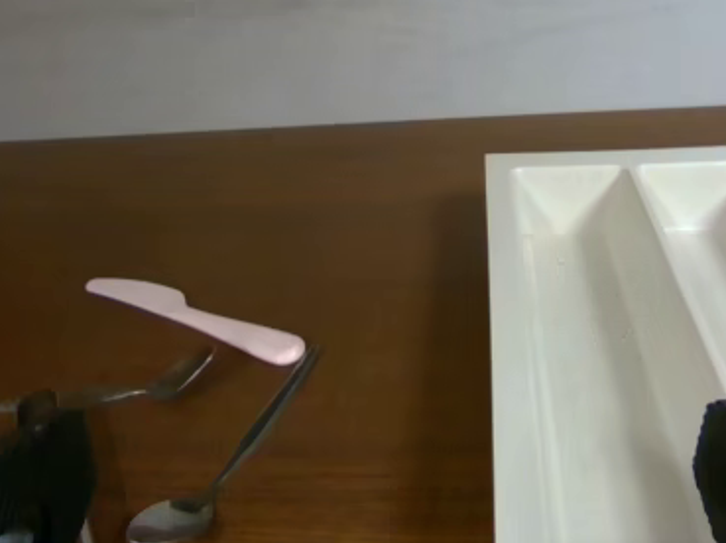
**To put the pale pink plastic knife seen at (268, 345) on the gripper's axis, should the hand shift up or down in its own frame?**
down

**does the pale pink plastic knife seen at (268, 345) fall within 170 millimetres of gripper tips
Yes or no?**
no

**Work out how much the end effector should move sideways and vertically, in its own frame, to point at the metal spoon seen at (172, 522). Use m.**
0.095 left, then 0.162 down

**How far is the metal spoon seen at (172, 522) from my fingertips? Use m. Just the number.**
0.218

